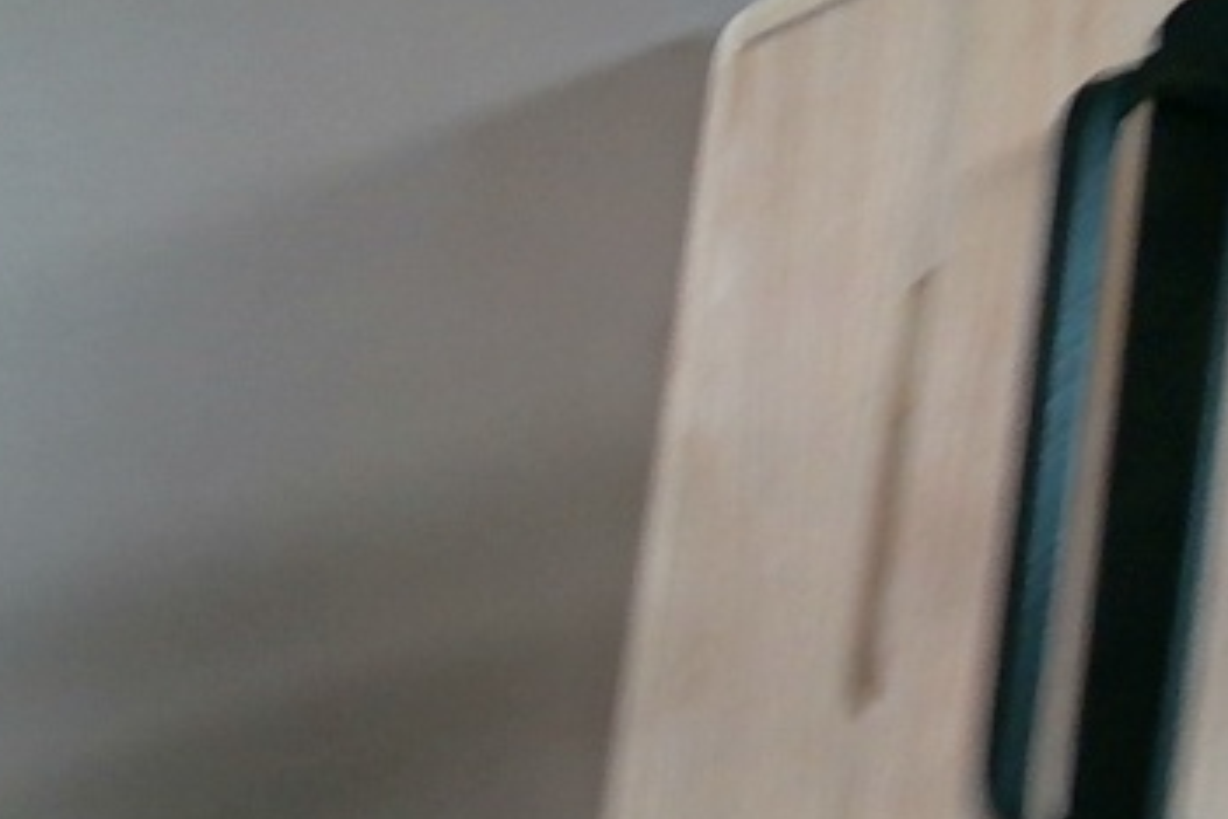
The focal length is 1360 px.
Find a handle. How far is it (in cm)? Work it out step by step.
Pixel: (1201, 71)
Edge pixels: (1025, 457), (1209, 479)
Apparent size = sqrt((1209 - 1025)^2 + (479 - 457)^2) = 185 px
Real size: about 3.6 cm
Depth = focal length * real size / apparent size = 1360 * 3.6 / 185 = 26.5 cm
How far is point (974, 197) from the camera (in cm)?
34.0
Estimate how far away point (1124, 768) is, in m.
0.265
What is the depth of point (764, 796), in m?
0.418
